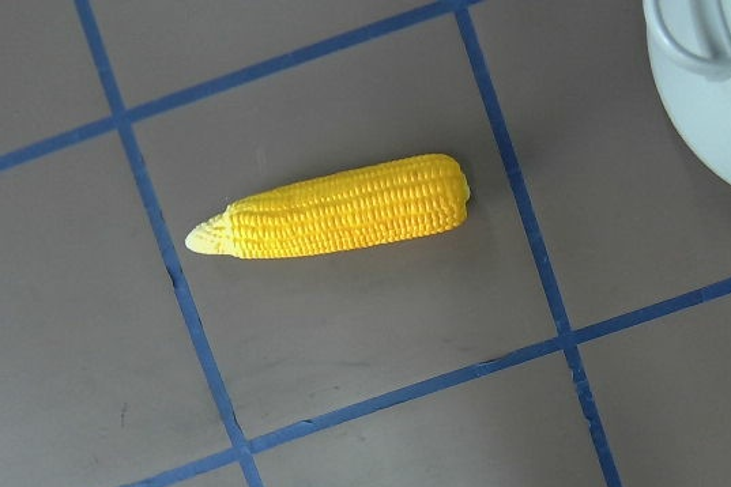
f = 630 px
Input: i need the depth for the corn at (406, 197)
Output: 0.382 m.
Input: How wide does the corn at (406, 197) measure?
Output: 0.045 m.
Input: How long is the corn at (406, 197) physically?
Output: 0.185 m.
